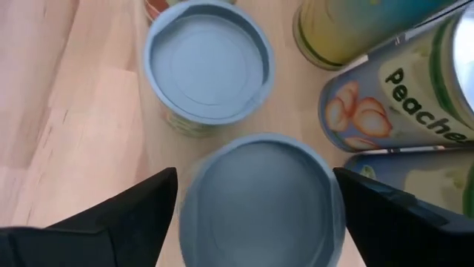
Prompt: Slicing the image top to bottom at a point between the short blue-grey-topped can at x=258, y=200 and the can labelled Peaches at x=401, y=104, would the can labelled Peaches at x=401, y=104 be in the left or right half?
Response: Right

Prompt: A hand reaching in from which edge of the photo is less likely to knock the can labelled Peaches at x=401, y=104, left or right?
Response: Left

